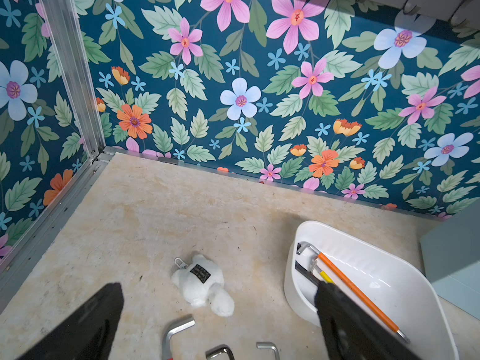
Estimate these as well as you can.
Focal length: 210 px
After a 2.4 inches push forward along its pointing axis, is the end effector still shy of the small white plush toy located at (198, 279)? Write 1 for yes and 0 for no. 1
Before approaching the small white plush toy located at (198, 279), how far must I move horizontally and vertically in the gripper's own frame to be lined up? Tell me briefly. Shift 3.8 centimeters left and 18.8 centimeters down.
